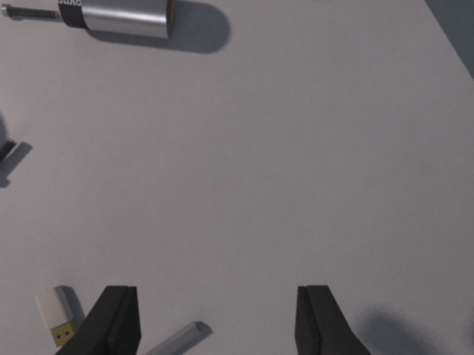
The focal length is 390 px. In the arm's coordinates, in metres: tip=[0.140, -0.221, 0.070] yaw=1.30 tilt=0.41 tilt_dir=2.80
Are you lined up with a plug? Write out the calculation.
Plug: pixel (56, 314)
Spot straight below the gripper: (219, 262)
Gap right in the picture: about -0.095 m
Gap up in the picture: about -0.028 m
Picture right, in the arm's axes = (cos(yaw), sin(yaw)) = (cos(1.30), sin(1.30)) = (0.267, 0.964)
Picture up, in the arm's axes = (-sin(yaw), cos(yaw)) = (-0.964, 0.267)
Move = gap right * picture right + gap up * picture up = -0.095 * (0.267, 0.964) + (-0.028) * (-0.964, 0.267) = (0.002, -0.099) m
Goal = tip + move = (0.140, -0.221) + (0.002, -0.099) = (0.142, -0.320) m
Length of the move = sqrt(0.002^2 + (-0.099)^2) = 0.099 m
Lined up (within 0.02 m)? 0.099 >= 0.02, so no
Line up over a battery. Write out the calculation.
Battery: pixel (121, 16)
Spot straight below the gripper: (219, 262)
Gap right in the picture: about -0.055 m
Gap up in the picture: about 0.142 m
Picture right, in the arm's axes = (cos(yaw), sin(yaw)) = (cos(1.30), sin(1.30)) = (0.267, 0.964)
Picture up, in the arm's axes = (-sin(yaw), cos(yaw)) = (-0.964, 0.267)
Move = gap right * picture right + gap up * picture up = -0.055 * (0.267, 0.964) + 0.142 * (-0.964, 0.267) = (-0.152, -0.015) m
Goal = tip + move = (0.140, -0.221) + (-0.152, -0.015) = (-0.012, -0.236) m
Length of the move = sqrt((-0.152)^2 + (-0.015)^2) = 0.153 m
Already lined up (within 0.02 m)? 0.153 >= 0.02, so no
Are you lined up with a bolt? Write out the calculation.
Bolt: pixel (27, 12)
Spot straight below the gripper: (219, 262)
Gap right in the picture: about -0.119 m
Gap up in the picture: about 0.155 m
Picture right, in the arm's axes = (cos(yaw), sin(yaw)) = (cos(1.30), sin(1.30)) = (0.267, 0.964)
Picture up, in the arm's axes = (-sin(yaw), cos(yaw)) = (-0.964, 0.267)
Move = gap right * picture right + gap up * picture up = -0.119 * (0.267, 0.964) + 0.155 * (-0.964, 0.267) = (-0.181, -0.073) m
Goal = tip + move = (0.140, -0.221) + (-0.181, -0.073) = (-0.041, -0.294) m
Length of the move = sqrt((-0.181)^2 + (-0.073)^2) = 0.195 m
Lined up (within 0.02 m)? 0.195 >= 0.02, so no
